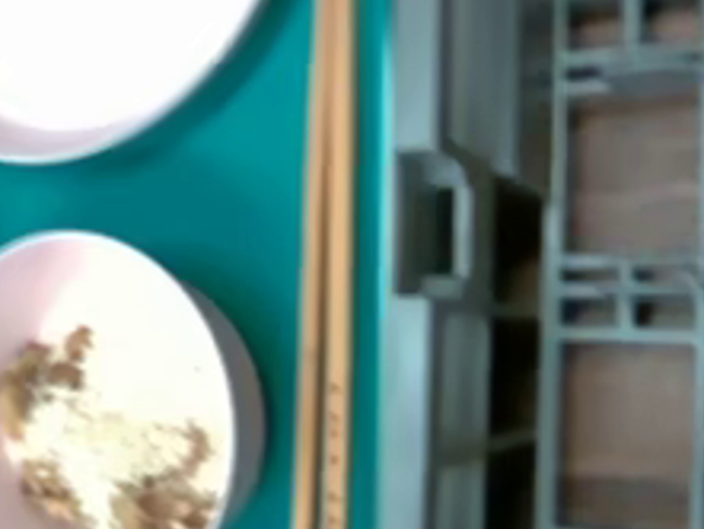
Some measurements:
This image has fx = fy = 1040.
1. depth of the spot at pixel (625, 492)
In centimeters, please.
28.8 centimeters
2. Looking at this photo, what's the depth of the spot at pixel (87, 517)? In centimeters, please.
32.8 centimeters
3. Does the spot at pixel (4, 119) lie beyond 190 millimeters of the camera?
yes
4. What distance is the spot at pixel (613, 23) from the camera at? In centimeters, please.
29.7 centimeters
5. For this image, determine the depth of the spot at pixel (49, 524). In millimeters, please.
342 millimeters
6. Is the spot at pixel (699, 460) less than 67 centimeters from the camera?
yes
